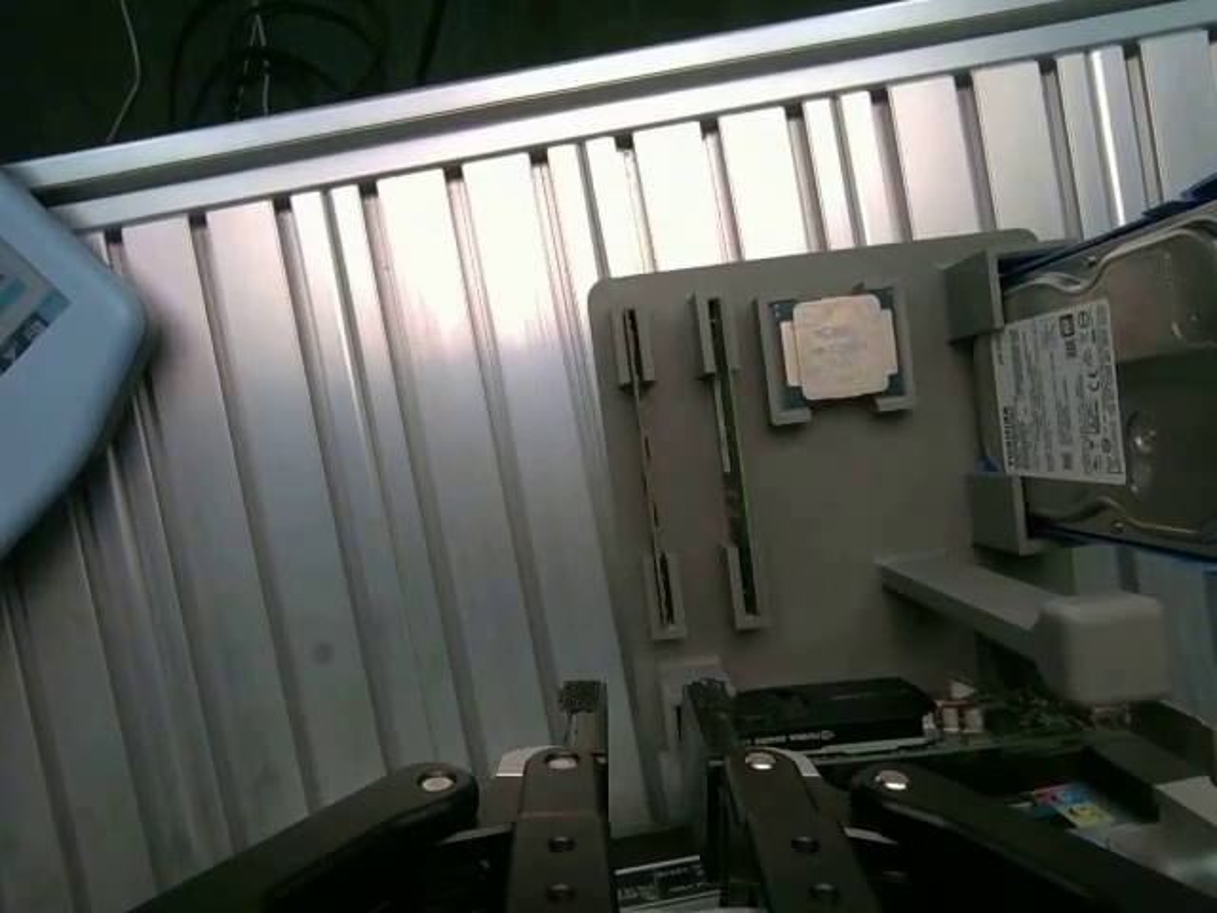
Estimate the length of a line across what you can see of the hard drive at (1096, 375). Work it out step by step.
True size: about 10.0 cm
Endpoints: (1096, 246), (1096, 533)
Size in the image = 533 - 246 = 287 px
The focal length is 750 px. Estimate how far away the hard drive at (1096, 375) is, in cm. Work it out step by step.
Distance from the camera = focal length * true size / size in the image = 750 * 10.0 / 287 = 26.1 cm
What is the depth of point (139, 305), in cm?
31.8
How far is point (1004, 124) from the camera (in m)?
0.343
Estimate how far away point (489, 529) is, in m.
0.347
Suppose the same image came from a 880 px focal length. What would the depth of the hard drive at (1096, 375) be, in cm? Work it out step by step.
Distance from the camera = focal length * true size / size in the image = 880 * 10.0 / 287 = 30.7 cm
